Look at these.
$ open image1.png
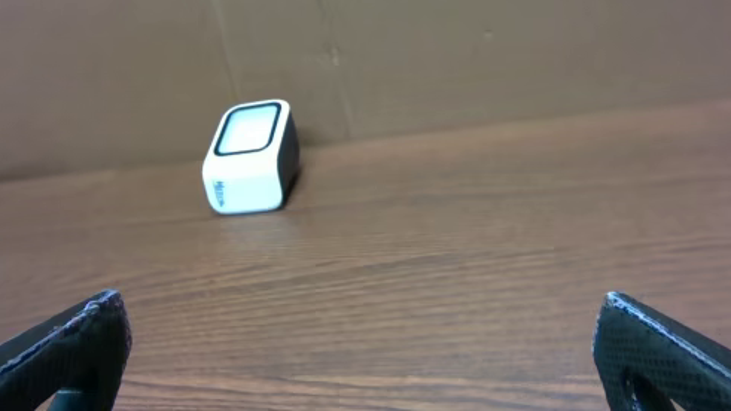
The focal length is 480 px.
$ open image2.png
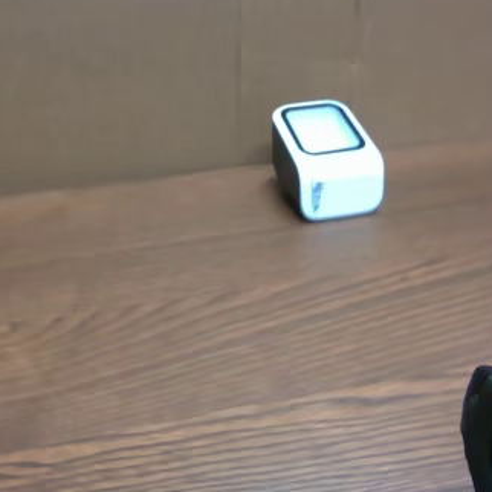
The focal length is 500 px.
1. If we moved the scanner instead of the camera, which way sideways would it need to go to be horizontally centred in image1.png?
right
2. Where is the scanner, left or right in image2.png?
right
